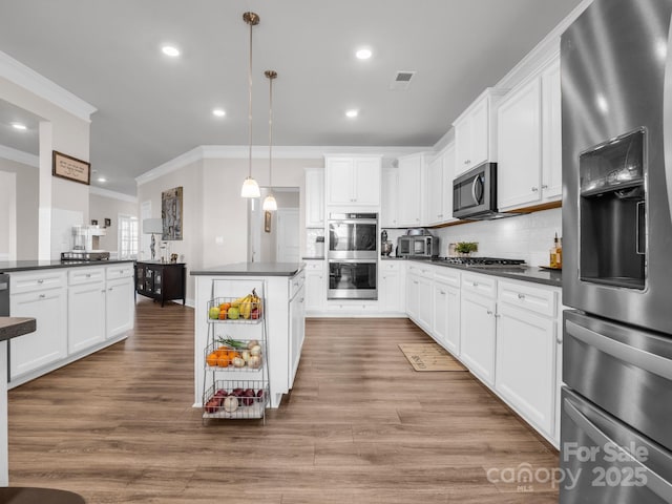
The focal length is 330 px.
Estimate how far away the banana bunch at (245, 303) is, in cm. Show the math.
Opposite edges: (228, 309), (261, 309)
Physical size ≈ 21.1 cm
Size in the image = 261 - 228 = 33 px
Depth = focal length · physical size / size in the image = 330 · 21.1 / 33 = 211.0 cm
